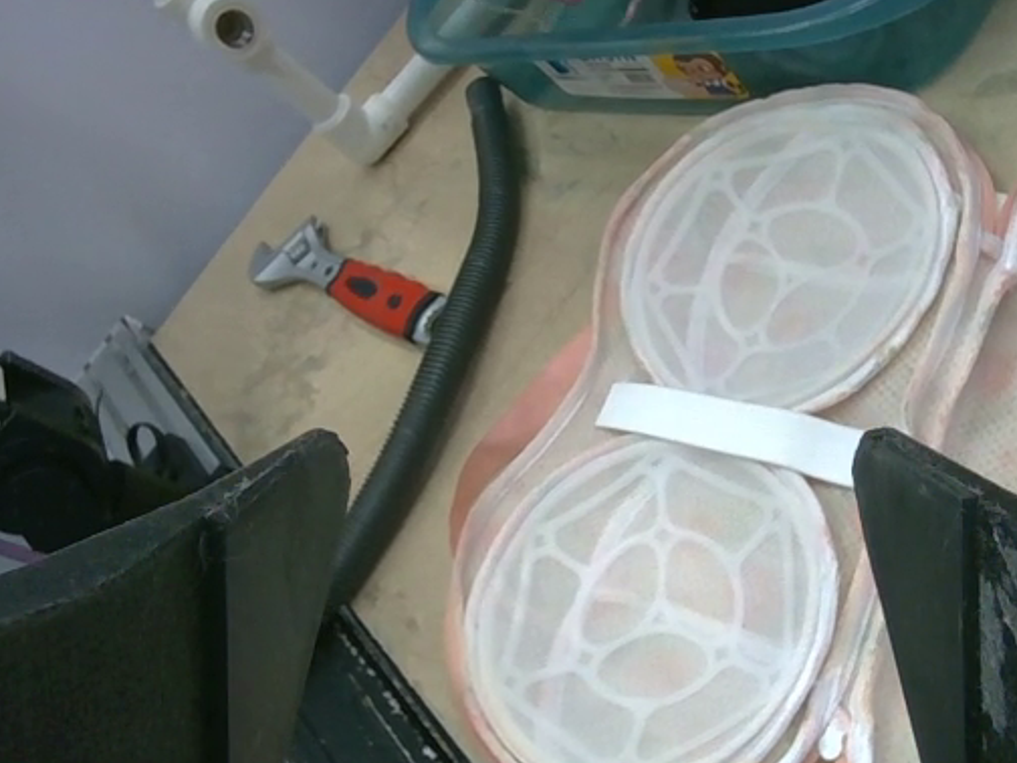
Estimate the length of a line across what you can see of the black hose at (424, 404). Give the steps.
Physical size ≈ 27.5 cm
Endpoints: (380, 560), (506, 117)
Apparent size = √((506 - 380)² + (560 - 117)²) = 461 px
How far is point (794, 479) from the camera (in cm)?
32.9
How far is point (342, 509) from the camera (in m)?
0.147
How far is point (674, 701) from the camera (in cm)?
31.7
